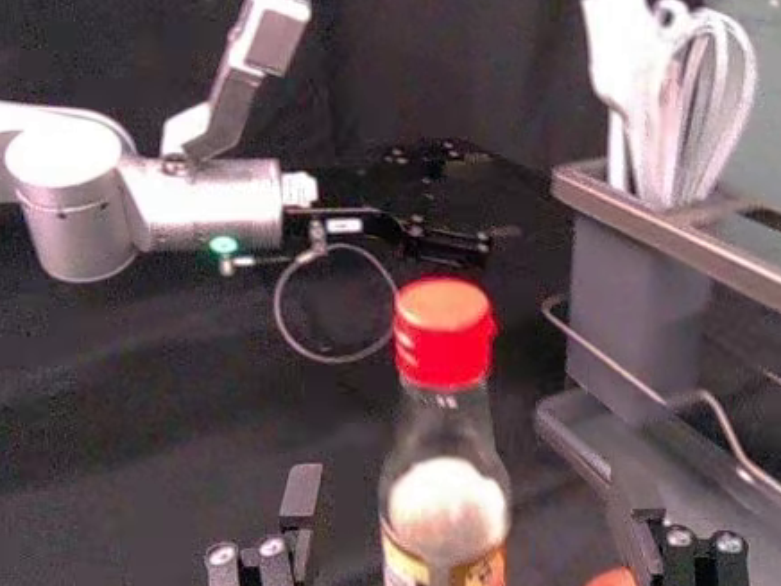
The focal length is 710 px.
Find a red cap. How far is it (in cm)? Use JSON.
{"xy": [443, 319], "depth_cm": 21.1}
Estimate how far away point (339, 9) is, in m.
0.835
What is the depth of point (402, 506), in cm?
22.6
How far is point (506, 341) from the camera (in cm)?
50.6
